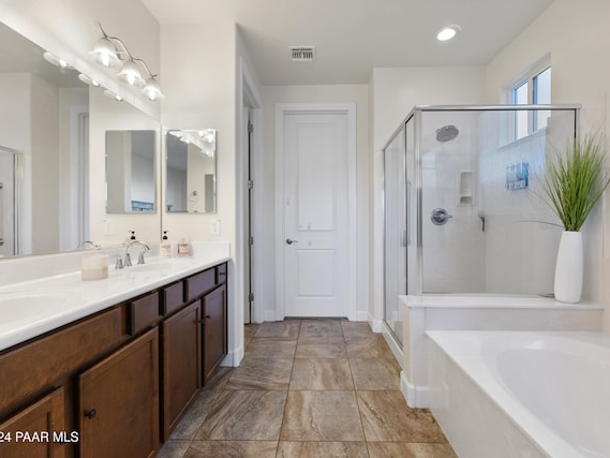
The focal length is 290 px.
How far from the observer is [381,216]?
2868mm

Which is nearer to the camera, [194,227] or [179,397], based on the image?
[179,397]

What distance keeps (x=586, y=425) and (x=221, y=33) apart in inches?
123

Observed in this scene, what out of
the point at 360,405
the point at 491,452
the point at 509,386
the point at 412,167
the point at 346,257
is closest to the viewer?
the point at 491,452

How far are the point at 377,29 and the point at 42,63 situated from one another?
215 cm

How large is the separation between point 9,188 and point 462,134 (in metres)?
2.63

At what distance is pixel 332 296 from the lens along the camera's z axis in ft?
10.7

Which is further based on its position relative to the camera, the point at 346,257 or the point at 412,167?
the point at 346,257

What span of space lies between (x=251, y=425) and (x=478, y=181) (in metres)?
2.24

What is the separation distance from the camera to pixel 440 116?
202 centimetres

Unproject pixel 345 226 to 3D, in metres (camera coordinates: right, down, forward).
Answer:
(0.45, -0.02, 3.20)

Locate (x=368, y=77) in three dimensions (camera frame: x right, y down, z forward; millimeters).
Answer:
(666, -1577, 3026)

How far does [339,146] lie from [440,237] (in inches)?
63.0

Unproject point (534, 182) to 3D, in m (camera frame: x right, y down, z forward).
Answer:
(1.59, -0.32, 1.97)

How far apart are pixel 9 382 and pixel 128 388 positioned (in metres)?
0.48

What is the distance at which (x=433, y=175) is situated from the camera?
2.13m

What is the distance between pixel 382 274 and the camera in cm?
283

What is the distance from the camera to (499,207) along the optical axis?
215 centimetres

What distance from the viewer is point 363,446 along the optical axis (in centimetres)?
140

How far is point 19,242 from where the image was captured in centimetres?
123

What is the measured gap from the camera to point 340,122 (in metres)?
3.22

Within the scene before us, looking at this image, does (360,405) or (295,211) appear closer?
(360,405)

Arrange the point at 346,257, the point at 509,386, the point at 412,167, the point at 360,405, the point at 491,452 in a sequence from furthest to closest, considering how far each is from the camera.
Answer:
the point at 346,257
the point at 412,167
the point at 360,405
the point at 509,386
the point at 491,452
